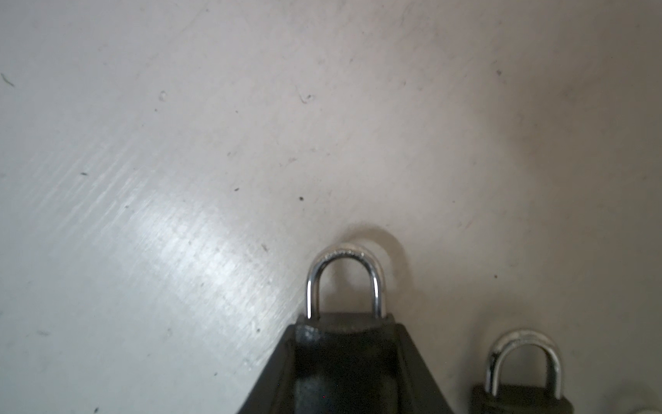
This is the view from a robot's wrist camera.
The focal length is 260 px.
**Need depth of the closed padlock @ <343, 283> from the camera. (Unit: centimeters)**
Roughly 10.1 centimeters.

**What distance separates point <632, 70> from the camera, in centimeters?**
Roughly 8.7 centimeters.

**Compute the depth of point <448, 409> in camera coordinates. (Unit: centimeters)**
Roughly 6.6 centimeters.

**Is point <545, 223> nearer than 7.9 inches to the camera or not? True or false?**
True.

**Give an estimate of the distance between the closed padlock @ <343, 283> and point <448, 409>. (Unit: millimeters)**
Roughly 47 millimeters.

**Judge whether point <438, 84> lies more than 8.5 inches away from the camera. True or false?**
False.

